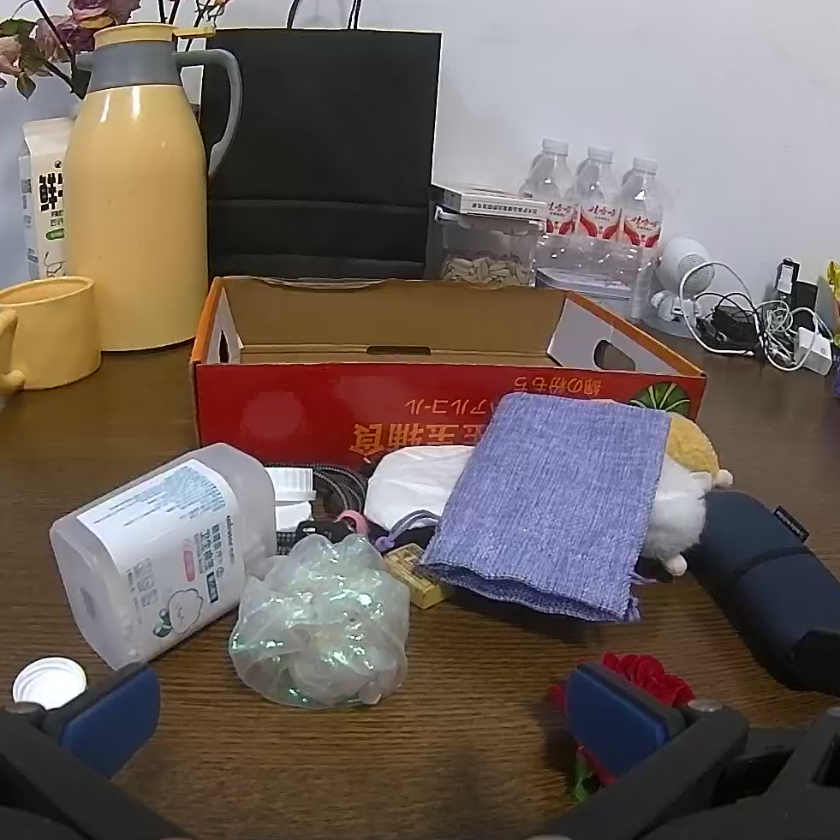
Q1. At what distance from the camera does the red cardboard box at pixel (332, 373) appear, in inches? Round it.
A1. About 13 in.

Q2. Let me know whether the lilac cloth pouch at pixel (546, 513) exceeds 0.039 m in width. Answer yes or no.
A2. Yes.

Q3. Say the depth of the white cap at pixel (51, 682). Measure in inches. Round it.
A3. About 8 in.

